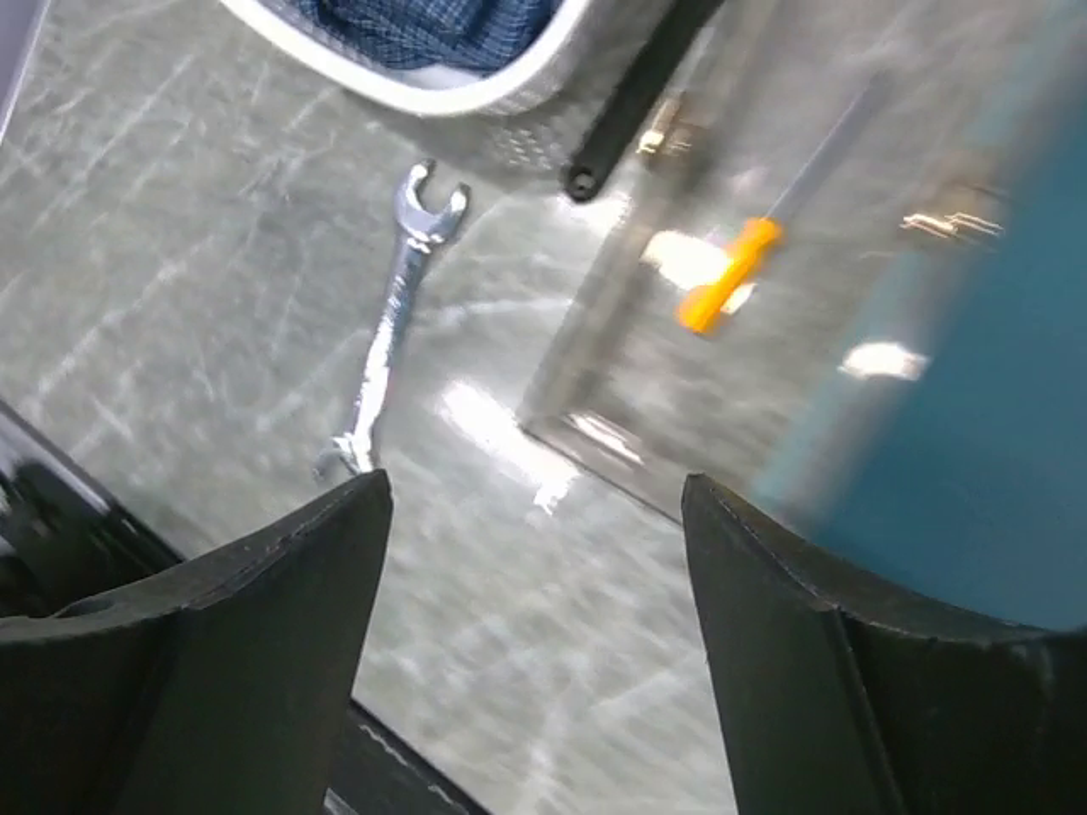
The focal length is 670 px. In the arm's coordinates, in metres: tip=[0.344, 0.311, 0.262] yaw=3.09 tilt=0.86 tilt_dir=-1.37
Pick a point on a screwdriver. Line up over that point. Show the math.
Screwdriver: at (704, 304)
Going straight down, the gripper lands at: (670, 415)
Offset right in the image ≈ 0.019 m
Offset up in the image ≈ 0.060 m
Image right, in the arm's axes = (cos(yaw), sin(yaw)) = (cos(3.09), sin(3.09)) = (-0.999, 0.052)
Image up, in the arm's axes = (-sin(yaw), cos(yaw)) = (-0.052, -0.999)
Move = offset right × image right + offset up × image up = 0.019 × (-0.999, 0.052) + 0.060 × (-0.052, -0.999) = (-0.022, -0.059) m
Target = tip + move = (0.344, 0.311) + (-0.022, -0.059) = (0.322, 0.252) m
Distance to move = √((-0.022)² + (-0.059)²) = 0.063 m
Lined up before the move (within 0.02 m)? 0.063 ≥ 0.02, so no
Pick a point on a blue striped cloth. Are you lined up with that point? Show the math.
Blue striped cloth: at (469, 34)
Going straight down, the gripper lands at: (670, 415)
Offset right in the image ≈ -0.102 m
Offset up in the image ≈ 0.205 m
Image right, in the arm's axes = (cos(yaw), sin(yaw)) = (cos(3.09), sin(3.09)) = (-0.999, 0.052)
Image up, in the arm's axes = (-sin(yaw), cos(yaw)) = (-0.052, -0.999)
Move = offset right × image right + offset up × image up = -0.102 × (-0.999, 0.052) + 0.205 × (-0.052, -0.999) = (0.091, -0.210) m
Target = tip + move = (0.344, 0.311) + (0.091, -0.210) = (0.435, 0.101) m
Distance to move = √(0.091² + (-0.210)²) = 0.229 m
Lined up (within 0.02 m)? 0.229 ≥ 0.02, so no
